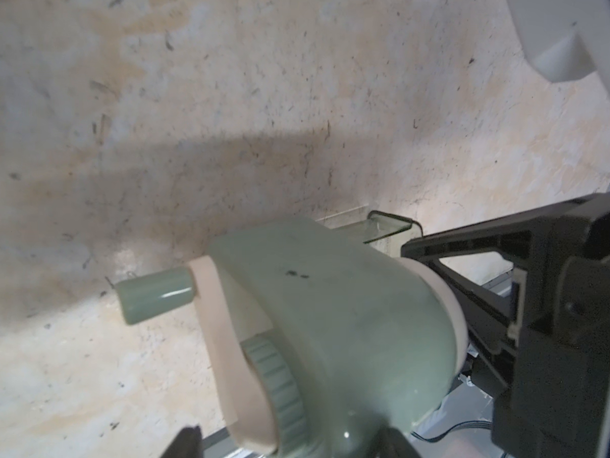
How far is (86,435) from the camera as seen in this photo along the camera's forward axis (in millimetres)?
124

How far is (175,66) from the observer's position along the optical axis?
10.5 centimetres

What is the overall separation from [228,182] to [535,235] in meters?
0.102

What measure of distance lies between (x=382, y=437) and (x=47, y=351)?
0.107m

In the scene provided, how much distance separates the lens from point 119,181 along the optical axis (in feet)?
0.342

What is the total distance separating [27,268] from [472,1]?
0.229m

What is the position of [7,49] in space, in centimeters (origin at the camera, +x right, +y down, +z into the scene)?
(-7.4, -4.2, 7.8)

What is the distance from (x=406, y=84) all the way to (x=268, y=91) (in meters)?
0.083

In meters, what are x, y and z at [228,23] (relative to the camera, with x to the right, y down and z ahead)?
(-0.025, -0.063, 0.111)

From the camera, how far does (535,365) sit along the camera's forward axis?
100 millimetres

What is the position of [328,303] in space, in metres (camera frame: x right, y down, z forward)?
(0.006, 0.019, 0.094)

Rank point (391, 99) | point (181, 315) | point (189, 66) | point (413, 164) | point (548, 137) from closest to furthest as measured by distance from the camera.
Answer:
point (189, 66) → point (181, 315) → point (391, 99) → point (413, 164) → point (548, 137)

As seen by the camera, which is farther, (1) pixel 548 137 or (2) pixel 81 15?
(1) pixel 548 137

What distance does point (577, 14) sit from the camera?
89 mm

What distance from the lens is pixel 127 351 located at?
12.5cm

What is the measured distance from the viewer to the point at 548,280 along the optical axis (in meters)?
0.108

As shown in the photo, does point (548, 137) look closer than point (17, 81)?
No

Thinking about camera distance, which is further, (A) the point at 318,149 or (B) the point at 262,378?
(A) the point at 318,149

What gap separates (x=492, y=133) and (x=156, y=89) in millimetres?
230

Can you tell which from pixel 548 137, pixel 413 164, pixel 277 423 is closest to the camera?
pixel 277 423

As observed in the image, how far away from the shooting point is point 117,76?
9.5 centimetres

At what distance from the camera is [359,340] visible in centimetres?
8.7

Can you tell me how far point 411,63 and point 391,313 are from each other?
12.8 centimetres
